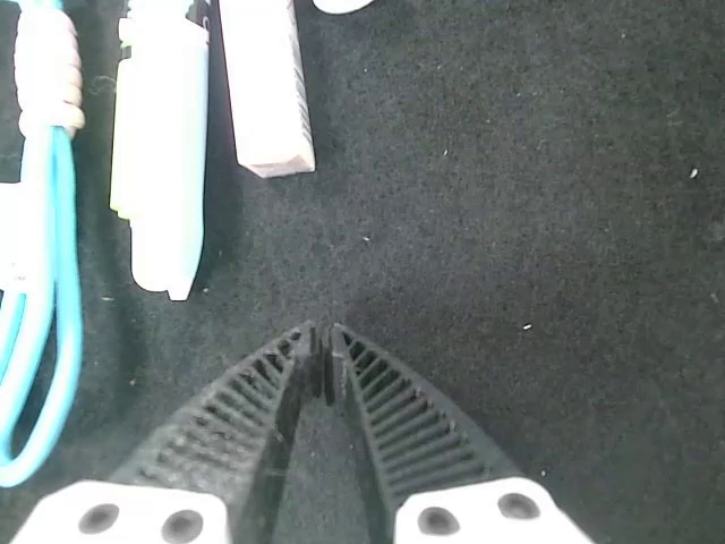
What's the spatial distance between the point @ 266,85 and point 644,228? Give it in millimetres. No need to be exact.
106
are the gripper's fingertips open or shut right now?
shut, or very nearly
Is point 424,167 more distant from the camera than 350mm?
No
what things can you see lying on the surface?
light blue cable, white and yellow-green tool, white block, part of something white
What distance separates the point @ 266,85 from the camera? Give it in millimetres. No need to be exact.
136
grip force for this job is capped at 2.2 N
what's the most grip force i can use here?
2.2 N
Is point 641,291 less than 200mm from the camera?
Yes
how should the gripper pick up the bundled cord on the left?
grip it gently around the wrapped part and lift slowly so the loops don't snag.
